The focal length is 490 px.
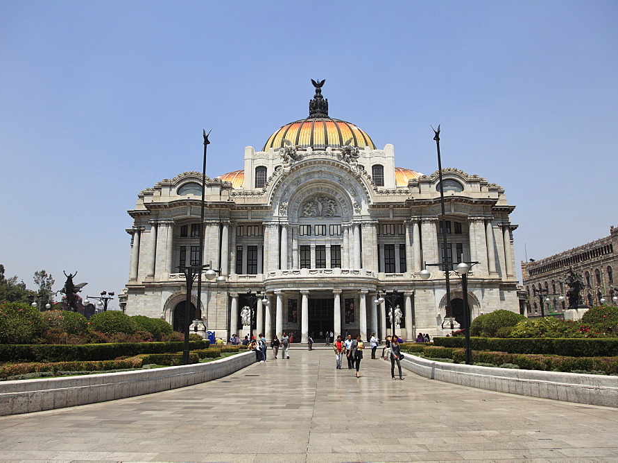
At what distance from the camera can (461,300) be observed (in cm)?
5705

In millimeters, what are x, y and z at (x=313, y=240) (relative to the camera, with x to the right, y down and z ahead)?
(585, 1037, 59250)

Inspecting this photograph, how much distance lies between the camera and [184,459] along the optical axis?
8.88 meters

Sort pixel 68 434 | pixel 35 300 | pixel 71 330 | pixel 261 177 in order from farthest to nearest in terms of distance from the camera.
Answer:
pixel 261 177 > pixel 35 300 > pixel 71 330 > pixel 68 434

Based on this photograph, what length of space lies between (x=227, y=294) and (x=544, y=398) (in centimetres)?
4349

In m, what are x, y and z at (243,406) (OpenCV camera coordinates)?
(-1.99, 5.30, 14.93)

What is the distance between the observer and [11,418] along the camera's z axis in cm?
1296

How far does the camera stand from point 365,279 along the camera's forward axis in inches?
1993

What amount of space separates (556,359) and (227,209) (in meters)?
44.0

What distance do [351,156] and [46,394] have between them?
4904 cm

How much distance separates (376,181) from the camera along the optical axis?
6512 centimetres

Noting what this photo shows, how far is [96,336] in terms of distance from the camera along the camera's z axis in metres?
22.6

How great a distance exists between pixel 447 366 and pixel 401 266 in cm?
3661

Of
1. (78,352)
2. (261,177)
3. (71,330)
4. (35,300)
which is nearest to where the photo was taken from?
(78,352)

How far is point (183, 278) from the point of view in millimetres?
55917

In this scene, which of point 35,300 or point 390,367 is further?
point 35,300

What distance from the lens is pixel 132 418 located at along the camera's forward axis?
12761 millimetres

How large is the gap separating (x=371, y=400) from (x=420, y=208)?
139ft

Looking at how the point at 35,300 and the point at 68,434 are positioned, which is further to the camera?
the point at 35,300

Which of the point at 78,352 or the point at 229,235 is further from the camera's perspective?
the point at 229,235

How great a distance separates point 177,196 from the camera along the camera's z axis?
57.1m

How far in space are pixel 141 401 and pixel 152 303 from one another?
40649mm

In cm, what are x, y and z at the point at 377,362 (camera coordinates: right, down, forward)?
(473, 905, 3397)
